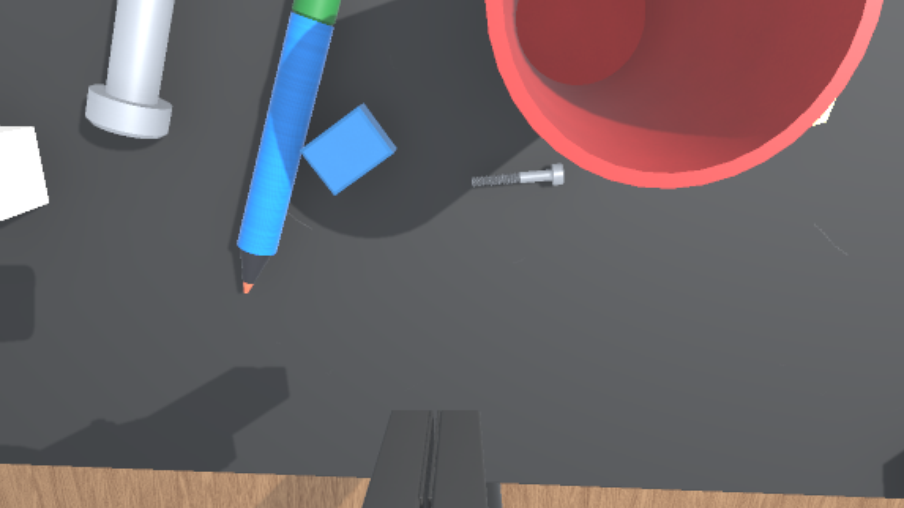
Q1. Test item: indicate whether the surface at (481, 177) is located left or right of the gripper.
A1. Right.

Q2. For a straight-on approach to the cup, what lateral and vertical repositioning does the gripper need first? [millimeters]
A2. 65 millimeters to the right, 74 millimeters up.

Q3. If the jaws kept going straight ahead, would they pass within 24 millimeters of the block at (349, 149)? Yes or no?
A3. No.

